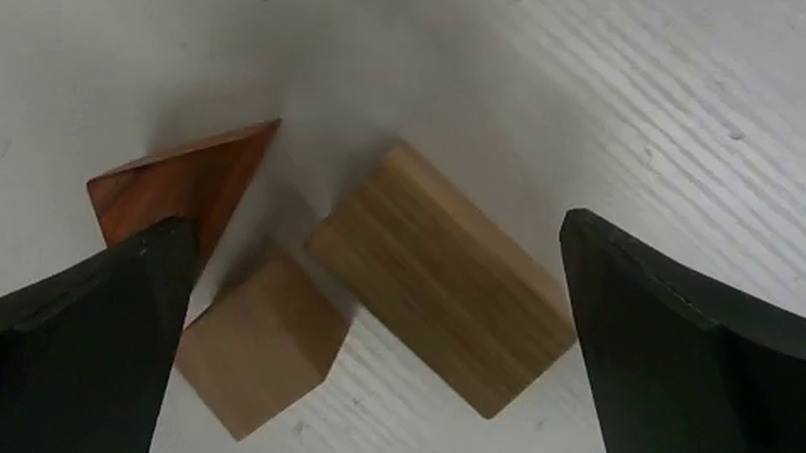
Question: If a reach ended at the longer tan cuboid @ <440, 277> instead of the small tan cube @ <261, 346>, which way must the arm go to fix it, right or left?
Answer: left

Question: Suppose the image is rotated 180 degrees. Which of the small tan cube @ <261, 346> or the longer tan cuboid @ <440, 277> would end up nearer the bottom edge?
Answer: the longer tan cuboid

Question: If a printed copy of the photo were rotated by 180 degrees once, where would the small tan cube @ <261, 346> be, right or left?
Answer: right

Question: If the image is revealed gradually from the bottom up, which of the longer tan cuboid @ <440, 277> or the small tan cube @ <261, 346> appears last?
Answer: the longer tan cuboid

